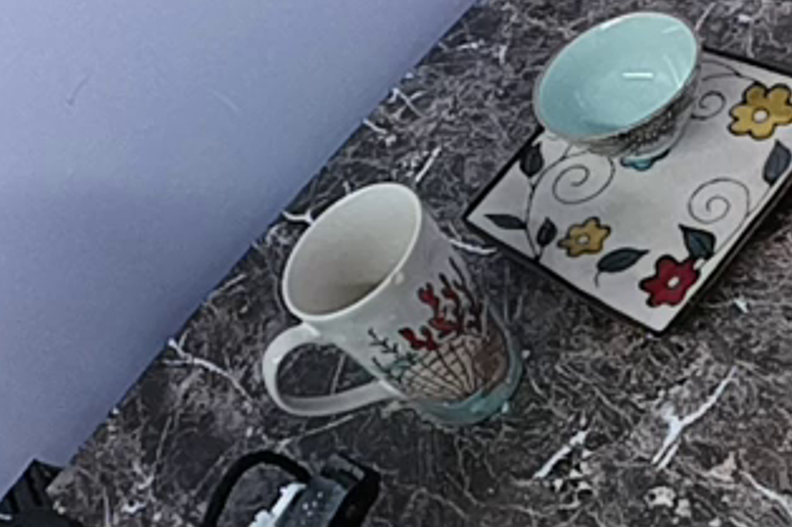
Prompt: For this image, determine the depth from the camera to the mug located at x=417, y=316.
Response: Roughly 45.4 cm from the viewpoint.

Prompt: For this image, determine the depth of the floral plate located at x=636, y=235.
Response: Roughly 53.8 cm from the viewpoint.

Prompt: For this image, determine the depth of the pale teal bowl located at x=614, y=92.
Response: Roughly 57.8 cm from the viewpoint.

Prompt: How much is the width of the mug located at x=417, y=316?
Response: 11.5 cm or so.

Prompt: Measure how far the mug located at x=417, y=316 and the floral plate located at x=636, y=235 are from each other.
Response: Approximately 16.9 cm.

